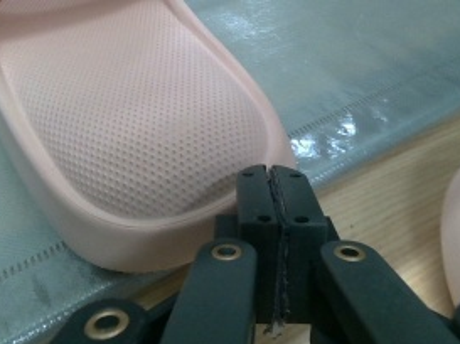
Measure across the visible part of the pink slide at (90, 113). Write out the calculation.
Physical size ≈ 8.6 cm
Edge pixels: (14, 164), (210, 36)
Apparent size = √((210 − 14)² + (164 − 36)²) = 234 px
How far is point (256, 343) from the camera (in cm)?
11.7
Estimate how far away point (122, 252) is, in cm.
10.6
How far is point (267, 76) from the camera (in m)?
0.180
